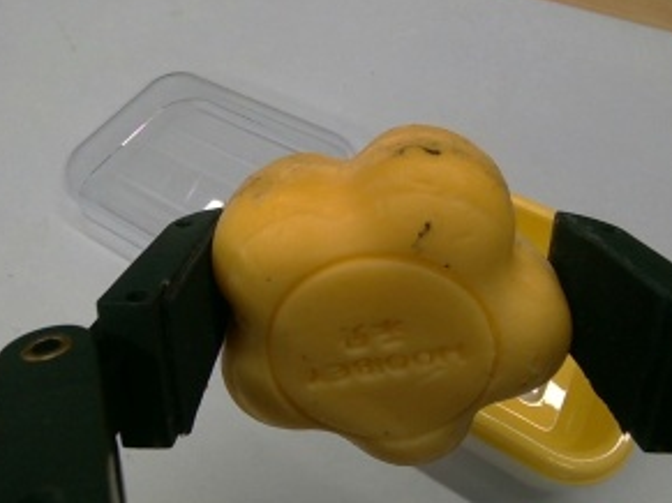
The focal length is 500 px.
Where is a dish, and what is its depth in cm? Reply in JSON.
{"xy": [550, 434], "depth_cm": 17.0}
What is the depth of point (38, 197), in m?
0.26
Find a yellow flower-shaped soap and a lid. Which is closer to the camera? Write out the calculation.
Yellow flower-shaped soap: pixel (389, 296), depth ≈ 7.2 cm
Lid: pixel (192, 158), depth ≈ 26.7 cm
Compare the depths: 7.2 < 26.7
Answer: yellow flower-shaped soap
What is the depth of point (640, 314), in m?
0.07
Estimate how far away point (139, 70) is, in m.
0.31
